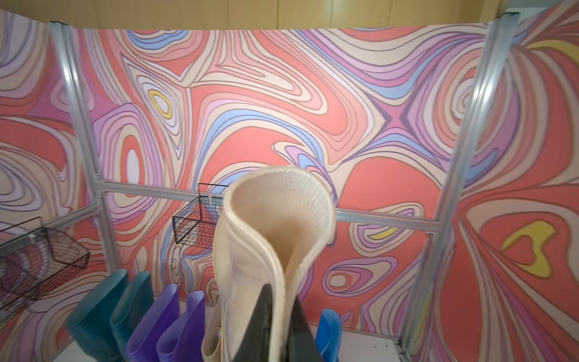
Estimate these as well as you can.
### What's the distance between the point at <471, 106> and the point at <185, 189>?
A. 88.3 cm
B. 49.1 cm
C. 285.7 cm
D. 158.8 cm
A

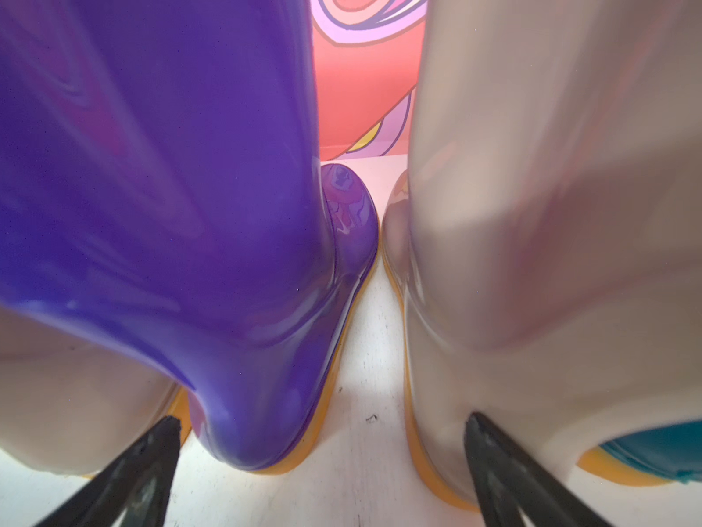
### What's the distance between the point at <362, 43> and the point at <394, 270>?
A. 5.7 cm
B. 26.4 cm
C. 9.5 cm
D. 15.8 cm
B

